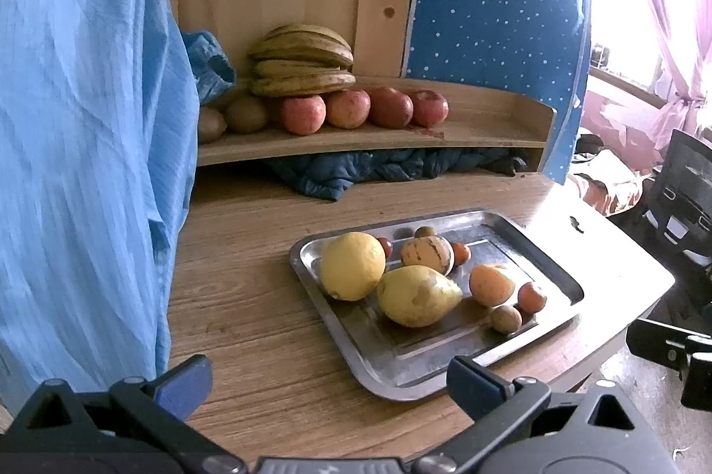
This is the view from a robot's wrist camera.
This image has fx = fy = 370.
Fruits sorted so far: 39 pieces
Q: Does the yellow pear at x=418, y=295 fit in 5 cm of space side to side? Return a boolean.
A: False
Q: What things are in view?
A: There are bananas, apples and other fruit, a metal tray, a wooden desk with a shelf, blue fabrics, a pink curtain and a black mesh chair.
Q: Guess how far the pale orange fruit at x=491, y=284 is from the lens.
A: 31.3 cm
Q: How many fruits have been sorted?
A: 39 pieces
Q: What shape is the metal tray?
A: It is a rectangle with rounded corners.
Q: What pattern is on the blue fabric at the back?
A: It has small white dots scattered over the blue.
